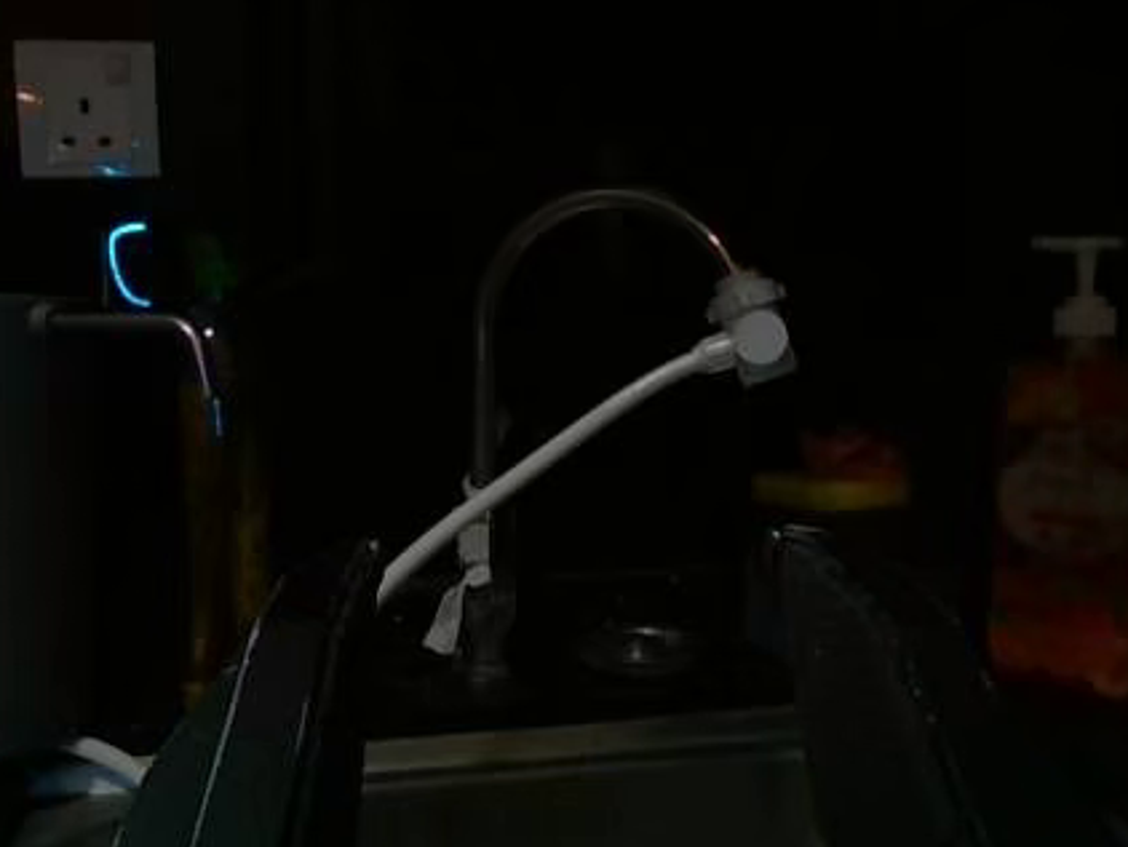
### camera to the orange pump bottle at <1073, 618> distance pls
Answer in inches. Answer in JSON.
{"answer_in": 25}

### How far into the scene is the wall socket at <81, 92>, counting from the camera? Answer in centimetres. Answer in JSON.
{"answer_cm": 67}

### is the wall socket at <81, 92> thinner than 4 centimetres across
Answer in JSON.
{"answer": false}

